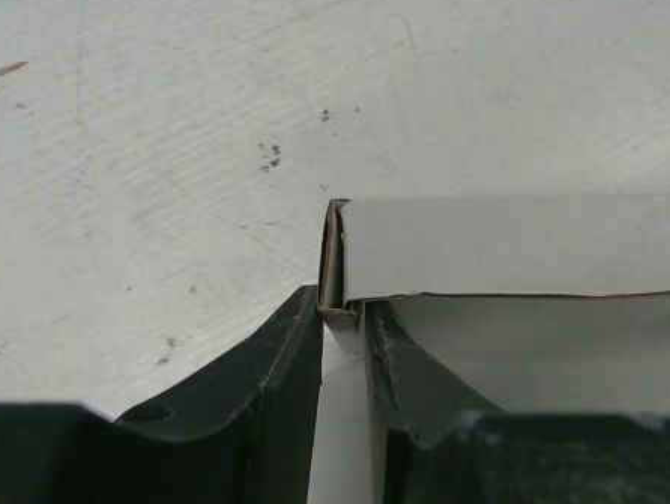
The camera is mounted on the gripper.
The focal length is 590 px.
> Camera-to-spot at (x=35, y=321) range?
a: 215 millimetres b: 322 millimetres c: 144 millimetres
a
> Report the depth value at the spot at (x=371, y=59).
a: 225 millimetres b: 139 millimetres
a
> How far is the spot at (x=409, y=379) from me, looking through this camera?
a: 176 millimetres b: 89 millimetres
b
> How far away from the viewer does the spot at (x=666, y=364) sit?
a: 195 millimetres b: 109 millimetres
a
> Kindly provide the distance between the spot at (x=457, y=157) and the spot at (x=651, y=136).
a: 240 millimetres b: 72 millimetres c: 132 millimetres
b
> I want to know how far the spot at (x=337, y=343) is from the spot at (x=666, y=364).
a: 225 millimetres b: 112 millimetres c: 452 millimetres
b
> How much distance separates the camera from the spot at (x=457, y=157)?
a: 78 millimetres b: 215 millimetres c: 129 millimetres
b
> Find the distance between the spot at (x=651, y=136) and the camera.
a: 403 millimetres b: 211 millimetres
b
